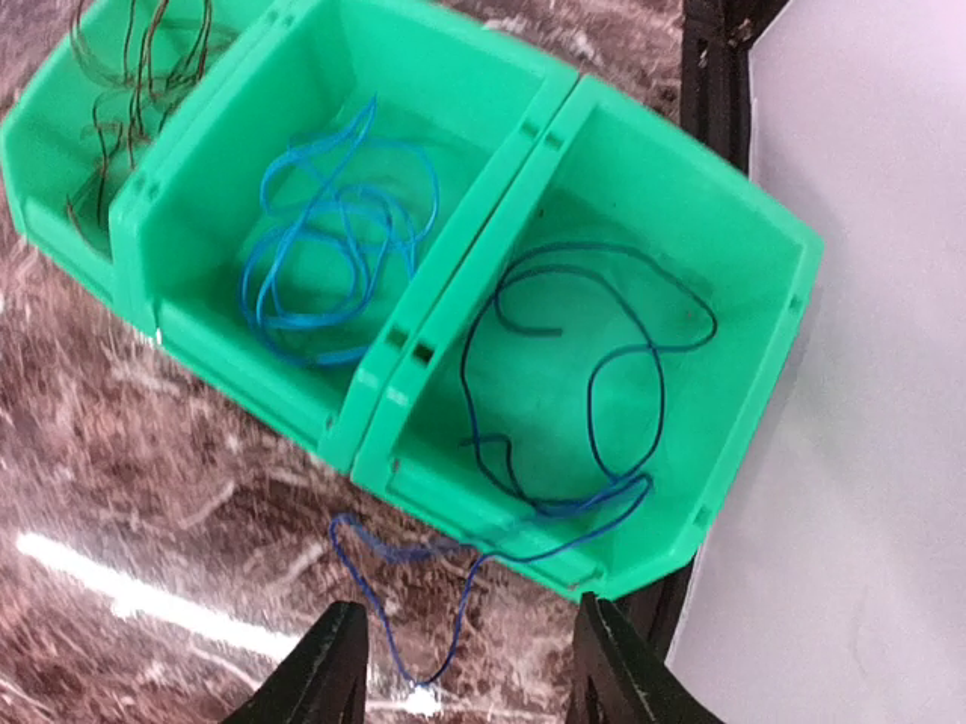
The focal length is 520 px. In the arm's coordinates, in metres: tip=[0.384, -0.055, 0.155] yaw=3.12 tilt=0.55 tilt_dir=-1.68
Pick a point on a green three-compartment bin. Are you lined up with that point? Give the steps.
Green three-compartment bin: pixel (545, 157)
Where the gripper would land: (456, 522)
Error right in the image ≈ 0.029 m
Error up in the image ≈ 0.131 m
Image right, in the arm's axes = (cos(yaw), sin(yaw)) = (cos(3.12), sin(3.12)) = (-1.000, 0.022)
Image up, in the arm's axes = (-sin(yaw), cos(yaw)) = (-0.022, -1.000)
Move = error right × image right + error up × image up = 0.029 × (-1.000, 0.022) + 0.131 × (-0.022, -1.000) = (-0.032, -0.130) m
Target = tip + move = (0.384, -0.055) + (-0.032, -0.130) = (0.352, -0.185) m
Distance to move = √((-0.032)² + (-0.130)²) = 0.134 m
Lined up (within 0.02 m)? 0.134 ≥ 0.02, so no
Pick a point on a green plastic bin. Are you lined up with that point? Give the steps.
Green plastic bin: pixel (464, 91)
Where the gripper would land: (456, 522)
Error right in the image ≈ 0.002 m
Error up in the image ≈ 0.183 m
Image right, in the arm's axes = (cos(yaw), sin(yaw)) = (cos(3.12), sin(3.12)) = (-1.000, 0.022)
Image up, in the arm's axes = (-sin(yaw), cos(yaw)) = (-0.022, -1.000)
Move = error right × image right + error up × image up = 0.002 × (-1.000, 0.022) + 0.183 × (-0.022, -1.000) = (-0.006, -0.183) m
Target = tip + move = (0.384, -0.055) + (-0.006, -0.183) = (0.378, -0.238) m
Distance to move = √((-0.006)² + (-0.183)²) = 0.183 m
Lined up (within 0.02 m)? 0.183 ≥ 0.02, so no
